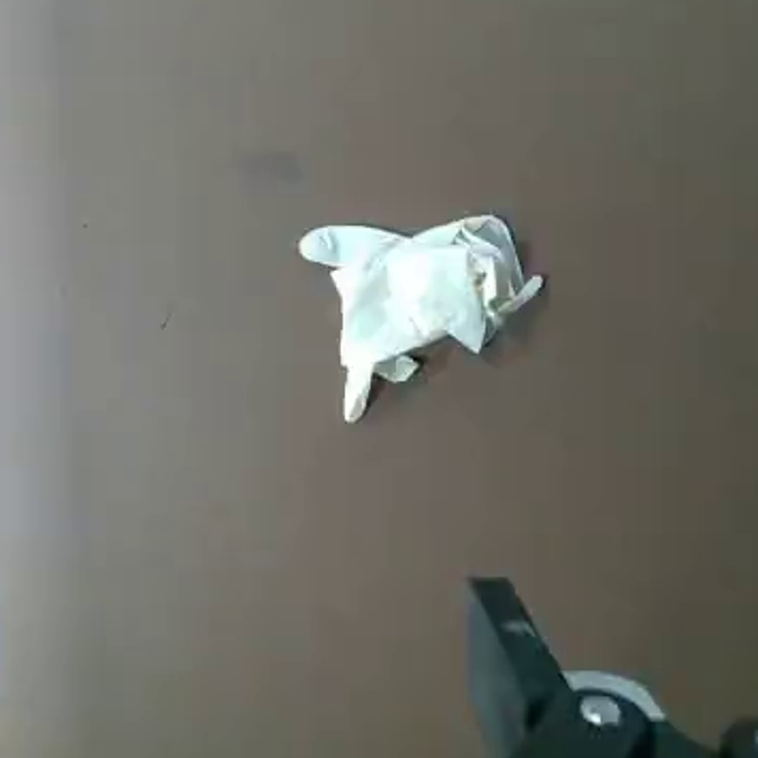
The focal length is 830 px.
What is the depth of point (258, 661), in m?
0.68
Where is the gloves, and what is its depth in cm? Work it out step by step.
Pixel: (416, 297)
Edge pixels: (341, 323), (524, 274)
Size in the image = √((524 − 341)² + (323 − 274)²) = 189 px
Real size ≈ 15.1 cm
Depth = focal length × real size ÷ size in the image = 830 × 15.1 ÷ 189 = 66.3 cm
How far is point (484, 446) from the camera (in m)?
0.67
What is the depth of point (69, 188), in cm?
66.5
